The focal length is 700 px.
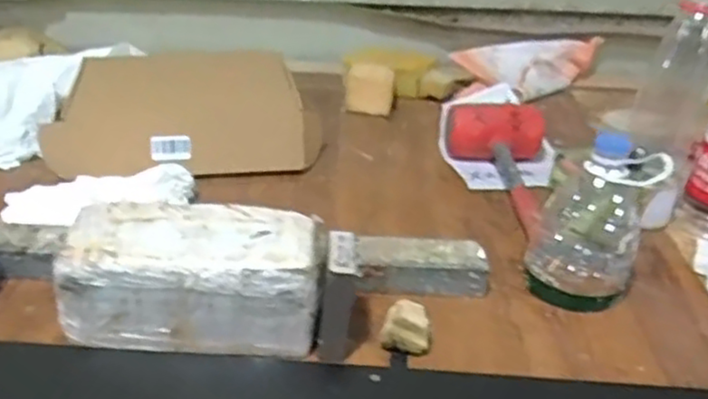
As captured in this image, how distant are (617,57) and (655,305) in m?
0.85

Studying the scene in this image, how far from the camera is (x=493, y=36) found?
1.44m

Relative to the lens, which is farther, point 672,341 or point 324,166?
point 324,166

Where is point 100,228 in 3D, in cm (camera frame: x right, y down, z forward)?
(-23.5, 2.6, 62.8)

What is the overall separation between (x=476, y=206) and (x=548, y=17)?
665 mm

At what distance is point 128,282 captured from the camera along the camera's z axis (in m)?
0.59

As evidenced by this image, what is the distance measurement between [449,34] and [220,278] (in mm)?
975

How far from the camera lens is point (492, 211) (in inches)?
36.24

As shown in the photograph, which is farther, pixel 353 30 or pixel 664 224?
pixel 353 30

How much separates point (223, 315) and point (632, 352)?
395mm

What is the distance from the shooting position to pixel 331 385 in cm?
56.7

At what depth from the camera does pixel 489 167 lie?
3.356 feet

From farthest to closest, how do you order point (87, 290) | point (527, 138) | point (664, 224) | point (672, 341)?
1. point (527, 138)
2. point (664, 224)
3. point (672, 341)
4. point (87, 290)

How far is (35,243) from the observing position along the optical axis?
0.72 metres

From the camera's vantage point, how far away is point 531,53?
138.0 centimetres

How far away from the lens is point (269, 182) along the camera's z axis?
96.7cm

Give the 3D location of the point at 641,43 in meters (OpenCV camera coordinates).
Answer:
(0.568, -0.307, 1.499)

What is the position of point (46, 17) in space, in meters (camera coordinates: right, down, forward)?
(-0.639, -0.376, 1.433)

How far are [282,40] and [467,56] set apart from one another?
1.288ft

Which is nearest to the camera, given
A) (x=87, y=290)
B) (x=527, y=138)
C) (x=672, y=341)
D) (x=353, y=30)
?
(x=87, y=290)

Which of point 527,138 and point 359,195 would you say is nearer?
point 359,195

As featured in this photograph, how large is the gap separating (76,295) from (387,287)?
31.9cm

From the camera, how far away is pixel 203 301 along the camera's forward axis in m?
0.60
